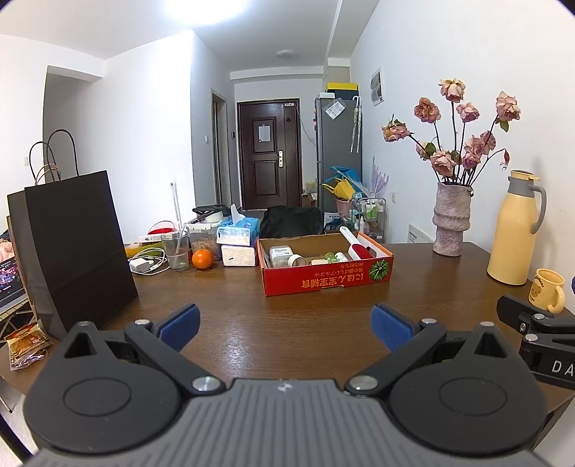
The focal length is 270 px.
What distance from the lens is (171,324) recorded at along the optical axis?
104mm

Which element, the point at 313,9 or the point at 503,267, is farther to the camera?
the point at 313,9

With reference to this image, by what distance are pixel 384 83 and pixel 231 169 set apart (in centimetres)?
307.2

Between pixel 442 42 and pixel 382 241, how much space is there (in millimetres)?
1786

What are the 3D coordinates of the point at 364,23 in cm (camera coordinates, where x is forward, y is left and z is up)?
(210.9, -84.8, 234.4)

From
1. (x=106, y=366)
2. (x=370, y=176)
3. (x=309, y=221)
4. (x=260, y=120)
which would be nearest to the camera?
(x=106, y=366)

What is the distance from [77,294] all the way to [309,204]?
14.460 feet

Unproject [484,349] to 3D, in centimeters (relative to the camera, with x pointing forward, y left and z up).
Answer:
(7.4, -7.4, -4.1)

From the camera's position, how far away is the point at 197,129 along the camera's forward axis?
9.732ft

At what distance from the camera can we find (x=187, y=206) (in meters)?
2.994

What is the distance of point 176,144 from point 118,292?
2.679 m

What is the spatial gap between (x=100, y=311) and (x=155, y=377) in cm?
58.3

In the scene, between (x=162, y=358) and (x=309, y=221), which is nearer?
(x=162, y=358)

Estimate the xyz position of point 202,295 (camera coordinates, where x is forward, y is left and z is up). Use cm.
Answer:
(62.5, 20.6, -13.7)

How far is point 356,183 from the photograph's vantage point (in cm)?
268.4

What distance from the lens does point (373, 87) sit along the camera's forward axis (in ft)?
7.428

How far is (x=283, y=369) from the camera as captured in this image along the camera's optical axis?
1.293ft

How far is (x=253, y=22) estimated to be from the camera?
93.98 inches

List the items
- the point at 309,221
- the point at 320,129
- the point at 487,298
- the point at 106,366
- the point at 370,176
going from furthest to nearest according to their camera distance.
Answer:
1. the point at 320,129
2. the point at 370,176
3. the point at 309,221
4. the point at 487,298
5. the point at 106,366

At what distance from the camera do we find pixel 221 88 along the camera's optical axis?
376.2 cm

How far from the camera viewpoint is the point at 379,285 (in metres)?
0.646

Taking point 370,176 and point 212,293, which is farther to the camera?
point 370,176

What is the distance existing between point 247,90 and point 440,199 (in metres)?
4.742
